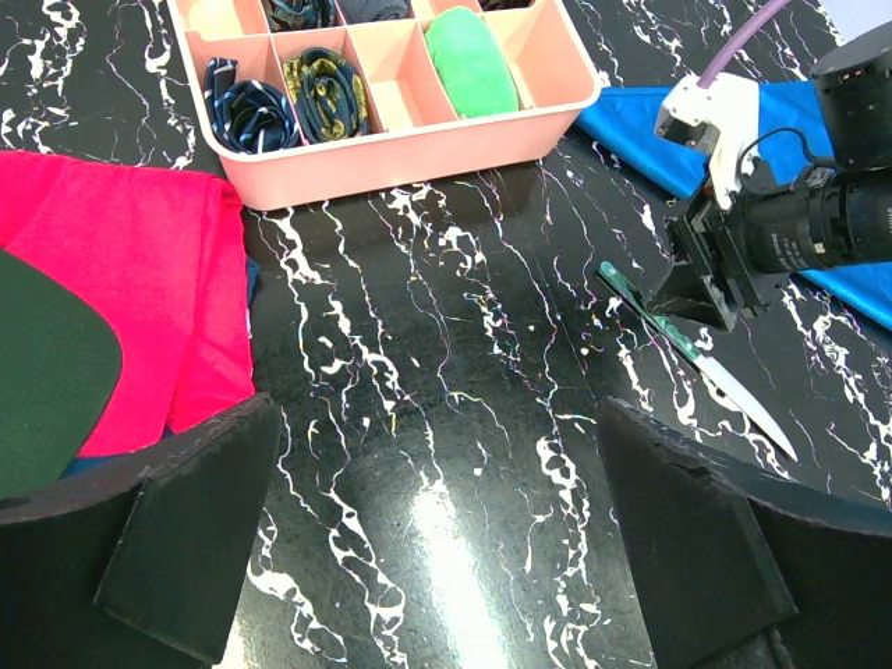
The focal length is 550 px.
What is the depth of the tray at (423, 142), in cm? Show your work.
True size ≈ 28.8 cm
Opposite edges: (195, 105), (588, 105)
Size in pixels = 588 - 195 = 393 px
Distance from the camera = focal length · true size / size in pixels = 550 · 28.8 / 393 = 40.3 cm
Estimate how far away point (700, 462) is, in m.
0.10
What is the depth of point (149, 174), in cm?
38.4
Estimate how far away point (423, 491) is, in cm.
39.1
